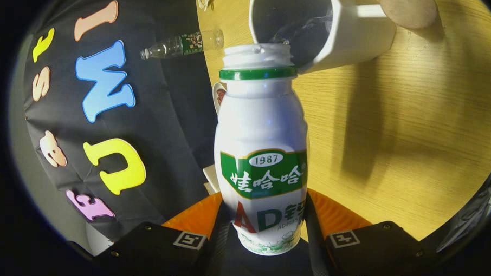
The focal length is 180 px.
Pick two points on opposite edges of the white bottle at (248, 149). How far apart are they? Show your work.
Physical size ~ 5.0 cm
Edges: (214, 149), (307, 149)
Apparent size = 307 - 214 = 93 px
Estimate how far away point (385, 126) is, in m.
0.171
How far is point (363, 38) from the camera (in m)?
0.095
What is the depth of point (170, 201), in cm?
68.7
